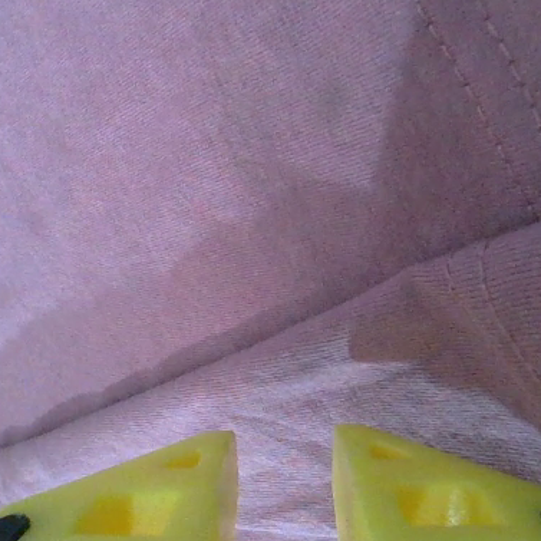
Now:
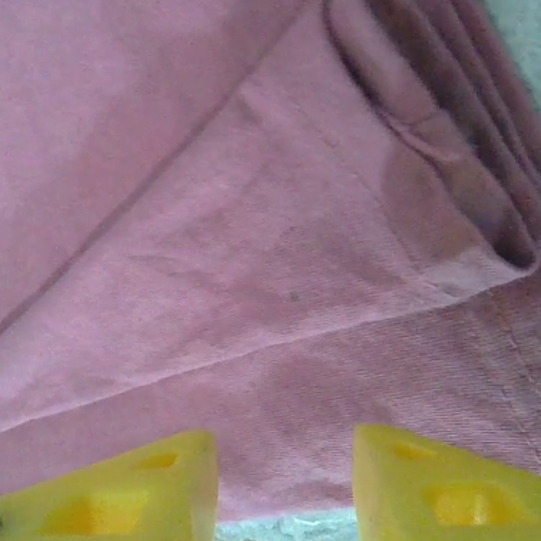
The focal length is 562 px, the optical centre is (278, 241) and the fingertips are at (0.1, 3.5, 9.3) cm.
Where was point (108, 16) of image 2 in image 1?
[226, 134]
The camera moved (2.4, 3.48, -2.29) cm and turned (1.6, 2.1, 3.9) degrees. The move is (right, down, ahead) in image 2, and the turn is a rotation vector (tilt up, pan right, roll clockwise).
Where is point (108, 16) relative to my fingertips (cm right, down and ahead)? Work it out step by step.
Same point in image 1: (226, 134)
Lens distortion: small
With the camera's turn undone = (226, 134) rotated by (-1.6, -2.1, -3.9) degrees = (199, 154)
Parallax in y = 154 - 16 = 138 px
Pixels from centre = 154 - 241 = -87 px
Depth = (focal length × move down - pixels from centre × move ahead) / parallax = (562 × 3.48 - (-87) × (-2.29)) / 138 = (1955.76 - 199.23) / 138 = 1756.53 / 138 = 12.7 cm
Right of the camera = (x - centre x) × depth / focal length = (108 - 278) × 12.7 / 562 = -3.8 cm
Down from the camera = (y - centre y) × depth / focal length = (16 - 241) × 12.7 / 562 = -5.1 cm
Offset = (right, down, depth) - fingertips = (-3.8, -5.1, 12.7) - (0.1, 3.5, 9.3) = (-3.9, -8.6, 3.4) cm
Between the fingers? no
